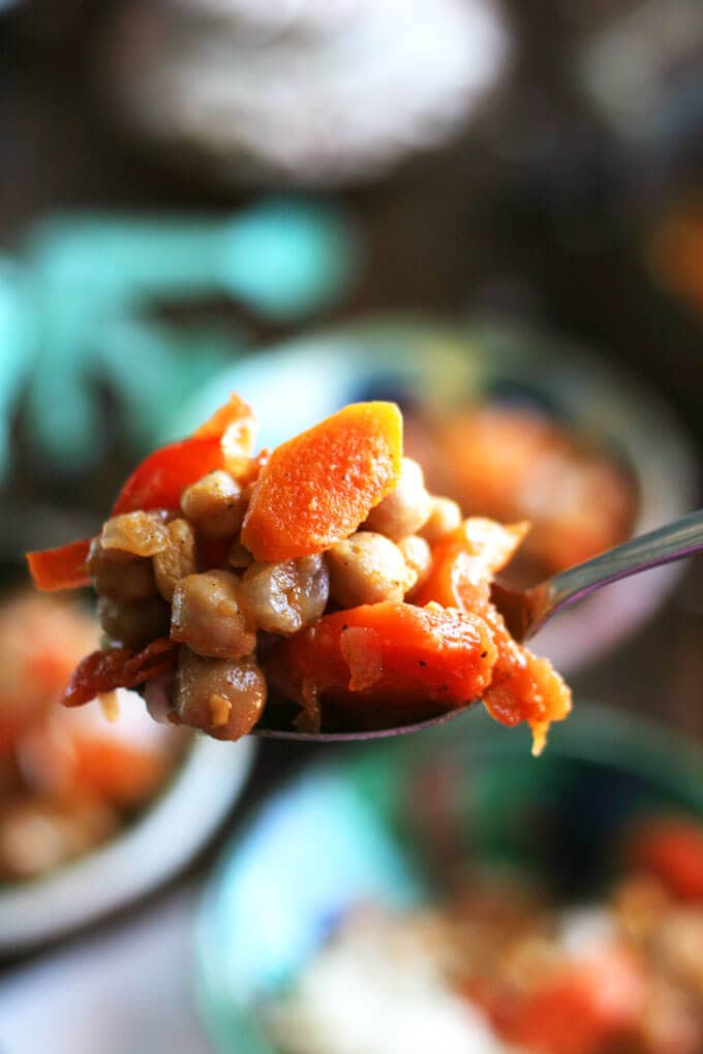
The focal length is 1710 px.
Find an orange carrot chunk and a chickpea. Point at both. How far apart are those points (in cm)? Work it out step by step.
Orange carrot chunk: pixel (386, 662), depth ~ 20.9 cm
Chickpea: pixel (219, 693), depth ~ 20.7 cm
Offset in the image plane ~ 2.0 cm
Depth offset = 20.9 - 20.7 = 0.2 cm
Straight-line distance = sqrt(offset in the image plane**2 + depth offset**2) = sqrt(2.0**2 + 0.2**2) = 2.0 cm
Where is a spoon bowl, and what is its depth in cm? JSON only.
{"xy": [362, 733], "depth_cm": 22.0}
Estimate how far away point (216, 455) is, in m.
0.224
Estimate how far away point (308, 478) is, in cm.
20.9
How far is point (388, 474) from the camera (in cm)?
21.3
